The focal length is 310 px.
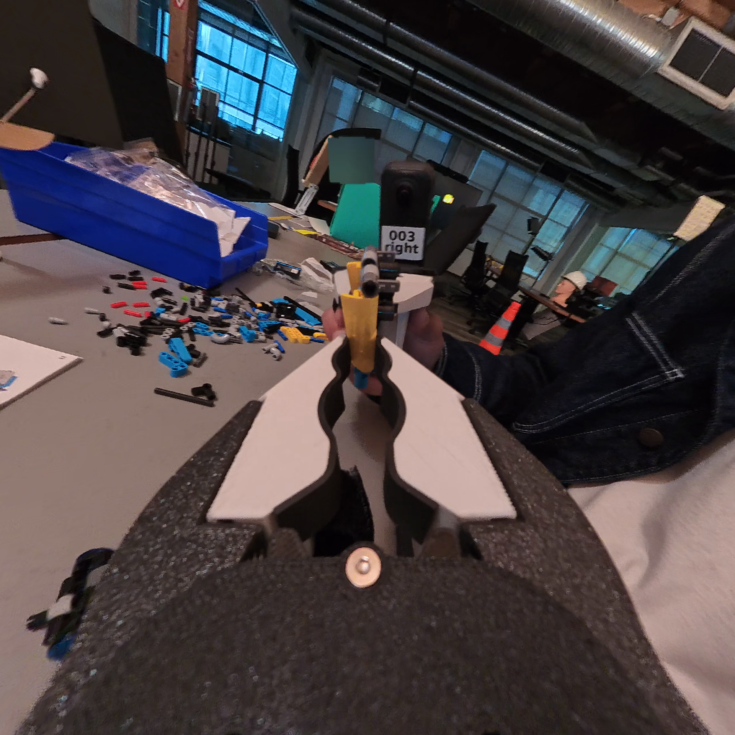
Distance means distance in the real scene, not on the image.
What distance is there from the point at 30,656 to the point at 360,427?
0.813ft

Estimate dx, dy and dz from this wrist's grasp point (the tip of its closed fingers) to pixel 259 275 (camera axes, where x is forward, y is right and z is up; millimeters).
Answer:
(444, -209, 163)

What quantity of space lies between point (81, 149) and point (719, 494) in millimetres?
856

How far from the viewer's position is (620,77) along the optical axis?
2.730 m

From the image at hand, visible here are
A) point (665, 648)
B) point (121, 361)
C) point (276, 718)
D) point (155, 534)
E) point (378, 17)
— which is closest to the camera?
point (276, 718)

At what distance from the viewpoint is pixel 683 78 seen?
246.8cm

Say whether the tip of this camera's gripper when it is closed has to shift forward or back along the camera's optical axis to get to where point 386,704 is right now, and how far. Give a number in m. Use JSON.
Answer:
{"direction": "back", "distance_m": 0.114}

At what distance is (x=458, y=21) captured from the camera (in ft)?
11.125

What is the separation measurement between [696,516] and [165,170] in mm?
763

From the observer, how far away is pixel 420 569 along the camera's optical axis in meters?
0.051

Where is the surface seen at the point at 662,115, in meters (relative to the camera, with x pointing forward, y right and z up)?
(3.381, 3.234, 2.764)

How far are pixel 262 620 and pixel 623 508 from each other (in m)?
0.346

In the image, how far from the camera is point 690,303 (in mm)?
260

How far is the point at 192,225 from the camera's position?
40.9 cm

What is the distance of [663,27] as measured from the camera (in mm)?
2445

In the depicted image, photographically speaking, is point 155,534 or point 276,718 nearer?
point 276,718

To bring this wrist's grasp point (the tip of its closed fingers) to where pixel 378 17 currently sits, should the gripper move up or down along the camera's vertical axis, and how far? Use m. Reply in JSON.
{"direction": "up", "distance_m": 4.108}

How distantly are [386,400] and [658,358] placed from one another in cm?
29.5

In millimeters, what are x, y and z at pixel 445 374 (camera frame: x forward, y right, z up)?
(337, 85, -8)

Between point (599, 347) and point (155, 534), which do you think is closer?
point (155, 534)

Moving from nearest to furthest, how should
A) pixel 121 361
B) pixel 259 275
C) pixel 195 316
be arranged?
pixel 121 361, pixel 195 316, pixel 259 275

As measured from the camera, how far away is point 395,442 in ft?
0.263

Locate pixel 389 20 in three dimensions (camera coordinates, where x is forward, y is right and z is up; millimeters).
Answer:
(3646, 265, 4103)

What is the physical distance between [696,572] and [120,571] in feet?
1.110

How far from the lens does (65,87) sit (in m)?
0.331

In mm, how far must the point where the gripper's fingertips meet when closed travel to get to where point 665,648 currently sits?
300

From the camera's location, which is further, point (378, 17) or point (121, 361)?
point (378, 17)
